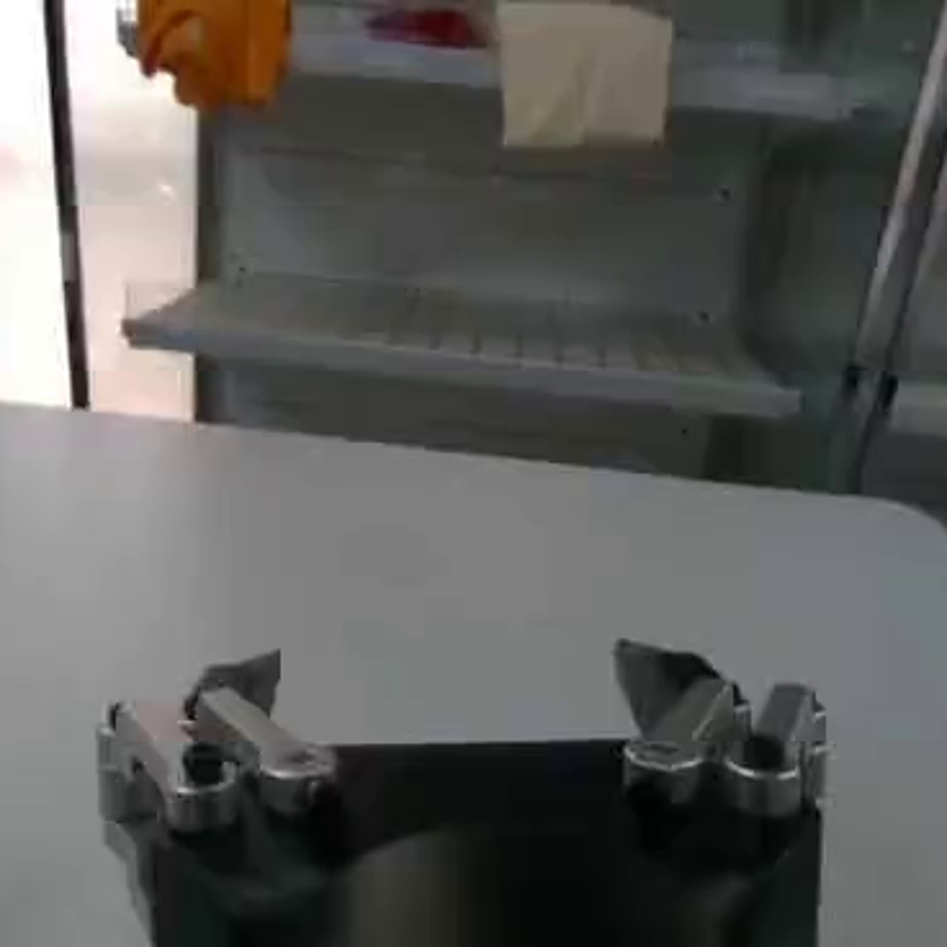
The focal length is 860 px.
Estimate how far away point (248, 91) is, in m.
1.017
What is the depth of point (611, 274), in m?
1.429
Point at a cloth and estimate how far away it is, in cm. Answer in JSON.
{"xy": [582, 50], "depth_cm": 98.5}
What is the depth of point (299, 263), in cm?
147.7
